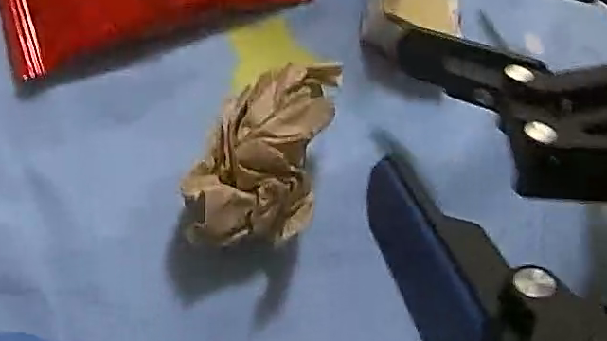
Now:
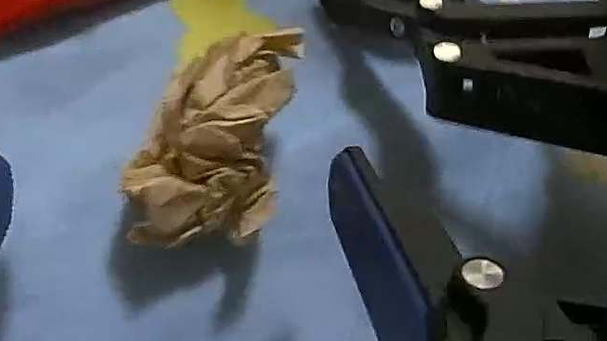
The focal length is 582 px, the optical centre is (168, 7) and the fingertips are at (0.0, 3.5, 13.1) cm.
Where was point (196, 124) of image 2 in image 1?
[249, 141]
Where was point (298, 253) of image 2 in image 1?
[334, 257]
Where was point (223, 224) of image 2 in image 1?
[268, 228]
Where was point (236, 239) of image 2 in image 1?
[277, 242]
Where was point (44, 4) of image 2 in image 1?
[116, 33]
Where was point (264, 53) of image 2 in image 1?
[309, 81]
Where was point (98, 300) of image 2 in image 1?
[156, 293]
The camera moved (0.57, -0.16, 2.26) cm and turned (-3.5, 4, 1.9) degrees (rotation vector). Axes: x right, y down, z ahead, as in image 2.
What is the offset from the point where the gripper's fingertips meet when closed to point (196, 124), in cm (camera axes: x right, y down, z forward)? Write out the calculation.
Match in image 1: (249, 141)
Lens distortion: small
Corrected for the turn = (249, 141) rotated by (3.5, -4, -1.9) degrees = (211, 101)
Disparity in y = 101 - 124 = -23 px
Pixels from centre = 101 - 7 = 94 px
Depth = (focal length * move down - pixels from centre * move ahead) / disparity = (582 * (-0.16) - 94 * 2.26) / (-23) = (-93.12 - 212.44) / (-23) = -305.56 / (-23) = 13.3 cm
Right of the camera = (x - centre x) * depth / focal length = (196 - 168) * 13.3 / 582 = 0.6 cm
Down from the camera = (y - centre y) * depth / focal length = (124 - 7) * 13.3 / 582 = 2.7 cm
From the fingertips = (right, down, depth) - fingertips = (0.6, 2.7, 13.3) - (0.0, 3.5, 13.1) = (0.6, -0.8, 0.2) cm
Is that point where the fingertips would close? yes
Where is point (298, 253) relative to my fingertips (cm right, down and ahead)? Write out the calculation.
Match in image 1: (334, 257)
Lens distortion: too large to triangulate
Depth: about 15.0 cm
Right of the camera: about 3.7 cm
Down from the camera: about 6.9 cm
From the fingertips = (right, down, depth) - fingertips = (3.7, 6.9, 15.0) - (0.0, 3.5, 13.1) = (3.7, 3.4, 1.9) cm
Is that point where the fingertips would close? no
